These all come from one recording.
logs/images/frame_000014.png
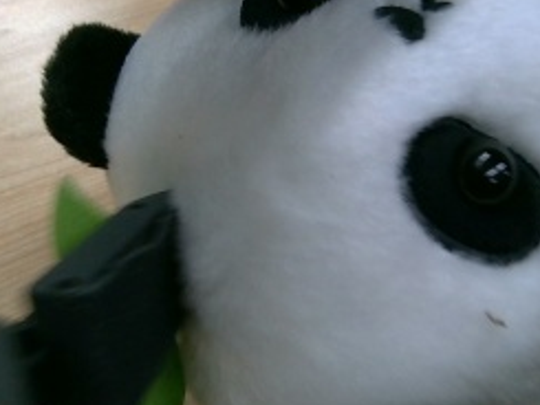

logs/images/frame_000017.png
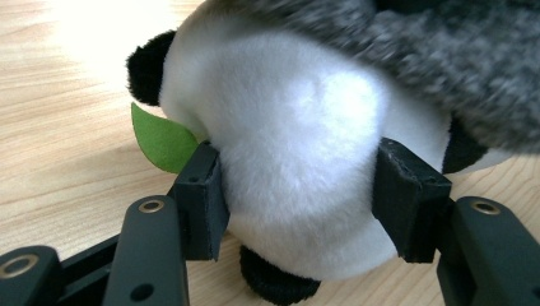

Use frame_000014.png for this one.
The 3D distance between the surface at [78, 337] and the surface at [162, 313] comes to 0.014 metres.
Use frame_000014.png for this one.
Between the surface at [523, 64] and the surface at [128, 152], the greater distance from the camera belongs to the surface at [128, 152].
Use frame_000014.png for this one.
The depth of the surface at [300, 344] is 0.068 metres.
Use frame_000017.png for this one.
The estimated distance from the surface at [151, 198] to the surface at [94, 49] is 0.171 metres.
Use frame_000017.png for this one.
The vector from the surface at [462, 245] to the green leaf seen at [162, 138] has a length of 0.105 metres.
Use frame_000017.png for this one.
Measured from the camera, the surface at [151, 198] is 0.075 metres away.
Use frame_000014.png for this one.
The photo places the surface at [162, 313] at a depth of 0.078 metres.
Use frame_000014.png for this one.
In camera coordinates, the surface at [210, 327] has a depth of 0.078 metres.
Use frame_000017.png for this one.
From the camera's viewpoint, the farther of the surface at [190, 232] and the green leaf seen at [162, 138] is the green leaf seen at [162, 138].
